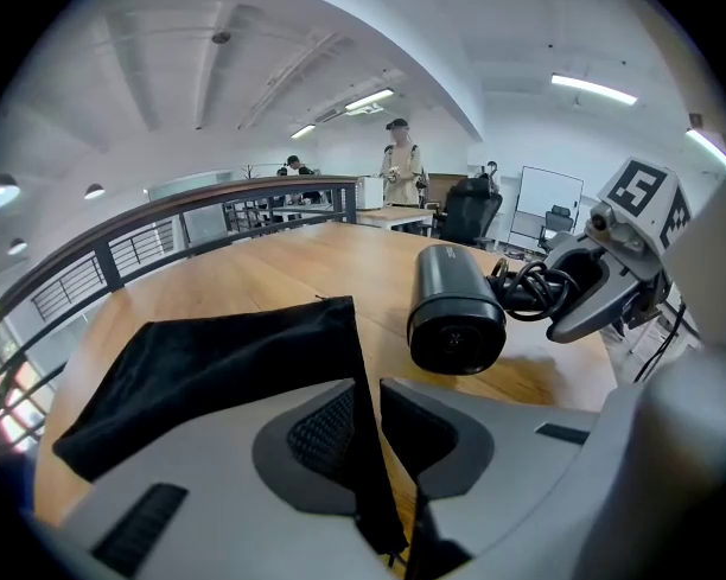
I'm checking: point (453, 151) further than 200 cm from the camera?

Yes

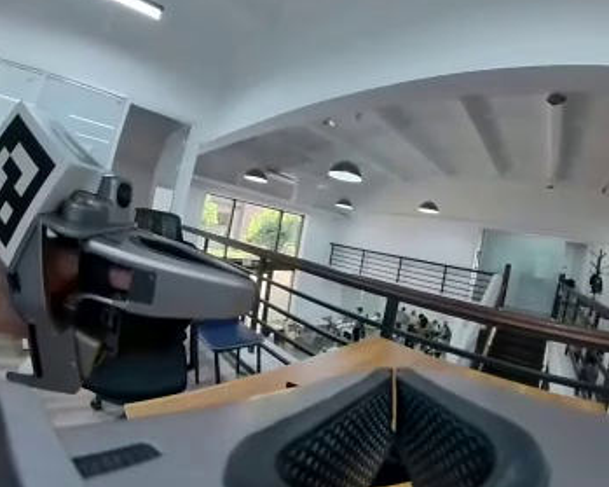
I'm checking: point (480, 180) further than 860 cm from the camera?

No

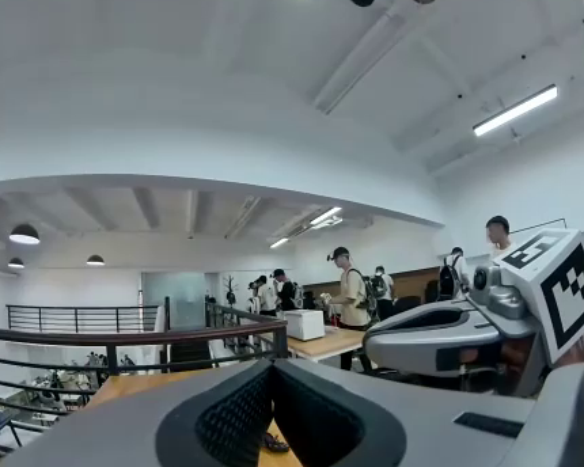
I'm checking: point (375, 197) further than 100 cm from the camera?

Yes

